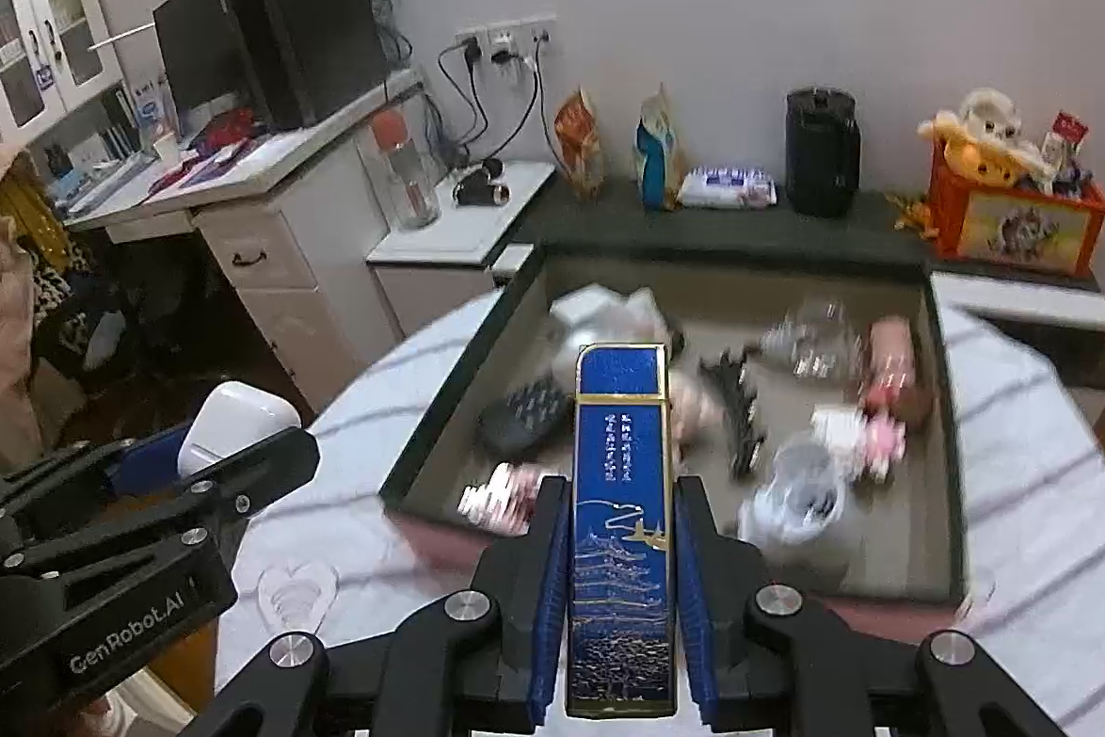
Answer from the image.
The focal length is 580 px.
the blue slim box real width:
1.7cm
camera depth of the blue slim box:
8.8cm
